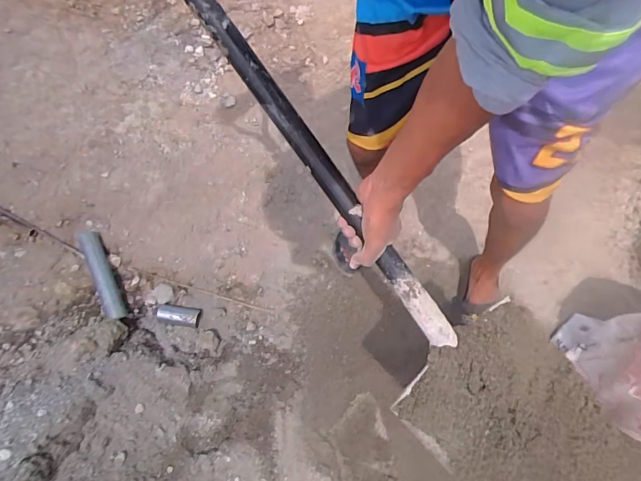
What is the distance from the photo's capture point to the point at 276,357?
1.05m

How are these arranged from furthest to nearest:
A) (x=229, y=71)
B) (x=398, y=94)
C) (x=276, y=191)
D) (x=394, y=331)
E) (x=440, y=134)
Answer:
(x=229, y=71)
(x=276, y=191)
(x=394, y=331)
(x=398, y=94)
(x=440, y=134)

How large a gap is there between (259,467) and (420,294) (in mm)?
608

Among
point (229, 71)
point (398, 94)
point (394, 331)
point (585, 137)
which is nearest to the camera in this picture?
point (585, 137)

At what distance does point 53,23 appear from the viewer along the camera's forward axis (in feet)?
4.51

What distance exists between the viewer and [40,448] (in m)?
0.83

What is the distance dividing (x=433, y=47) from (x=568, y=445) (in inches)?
20.76

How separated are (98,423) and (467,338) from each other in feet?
2.60

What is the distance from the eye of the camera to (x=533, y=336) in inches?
23.62

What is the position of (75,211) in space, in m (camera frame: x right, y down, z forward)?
(-0.679, -0.081, 1.180)

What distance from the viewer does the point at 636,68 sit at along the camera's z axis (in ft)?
1.53

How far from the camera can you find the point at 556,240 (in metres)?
1.09

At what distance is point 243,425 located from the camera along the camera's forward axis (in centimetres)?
92.2

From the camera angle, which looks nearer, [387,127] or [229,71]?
[387,127]

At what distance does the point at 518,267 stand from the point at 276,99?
2.673 ft

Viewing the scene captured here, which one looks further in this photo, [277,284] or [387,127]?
[277,284]

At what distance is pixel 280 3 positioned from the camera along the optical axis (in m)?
1.44

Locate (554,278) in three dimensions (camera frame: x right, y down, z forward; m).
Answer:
(0.586, 0.095, 1.066)

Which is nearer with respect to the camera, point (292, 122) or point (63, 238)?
point (292, 122)

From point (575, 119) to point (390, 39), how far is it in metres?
0.24

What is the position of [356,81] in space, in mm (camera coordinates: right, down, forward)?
(52, -225, 604)

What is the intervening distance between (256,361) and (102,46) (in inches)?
43.90

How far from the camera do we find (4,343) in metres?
1.05
